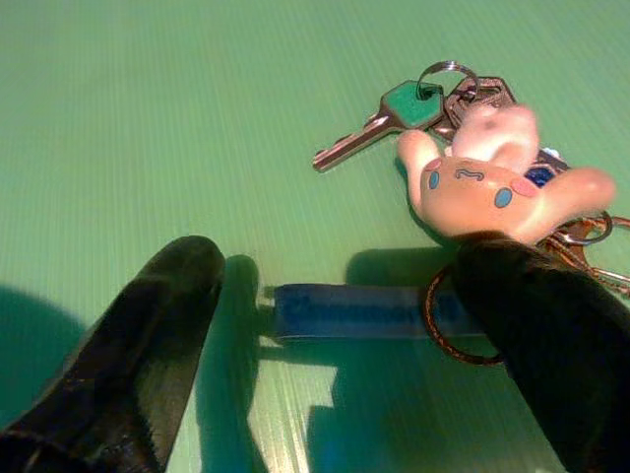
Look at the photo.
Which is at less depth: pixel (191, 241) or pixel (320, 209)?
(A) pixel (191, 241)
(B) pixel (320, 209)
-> A
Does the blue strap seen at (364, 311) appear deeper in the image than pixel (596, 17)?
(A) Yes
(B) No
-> B
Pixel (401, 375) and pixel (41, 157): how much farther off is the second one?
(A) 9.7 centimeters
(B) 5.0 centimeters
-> B
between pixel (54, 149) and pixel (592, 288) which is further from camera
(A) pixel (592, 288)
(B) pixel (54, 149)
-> B
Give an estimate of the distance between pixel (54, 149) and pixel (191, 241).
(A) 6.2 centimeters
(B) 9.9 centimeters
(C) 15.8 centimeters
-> B
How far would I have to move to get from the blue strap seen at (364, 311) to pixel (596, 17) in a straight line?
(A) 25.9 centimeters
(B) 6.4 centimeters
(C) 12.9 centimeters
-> C
